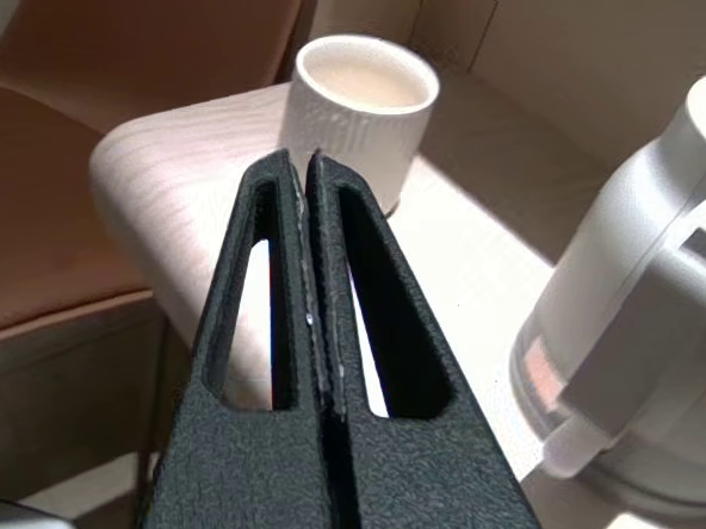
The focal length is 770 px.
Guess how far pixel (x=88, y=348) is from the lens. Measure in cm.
Around 137.8 centimetres.
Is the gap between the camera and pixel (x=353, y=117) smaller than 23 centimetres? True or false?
False
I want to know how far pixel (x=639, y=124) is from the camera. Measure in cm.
Close to 66.5 centimetres.
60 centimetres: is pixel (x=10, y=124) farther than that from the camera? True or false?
True
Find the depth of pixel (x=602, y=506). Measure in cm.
The depth is 44.3 centimetres.
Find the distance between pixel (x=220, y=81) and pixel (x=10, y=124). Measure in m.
The distance is about 0.339 metres.
